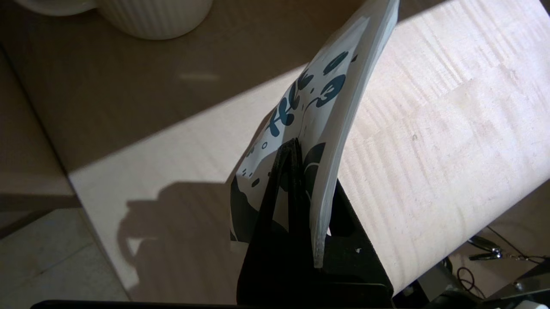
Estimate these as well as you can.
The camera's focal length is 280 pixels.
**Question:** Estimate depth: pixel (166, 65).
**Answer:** 20.9 centimeters

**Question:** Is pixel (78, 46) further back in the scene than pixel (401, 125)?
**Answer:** No

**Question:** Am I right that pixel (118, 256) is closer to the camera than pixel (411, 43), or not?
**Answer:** Yes

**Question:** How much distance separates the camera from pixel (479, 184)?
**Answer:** 24.5 centimeters

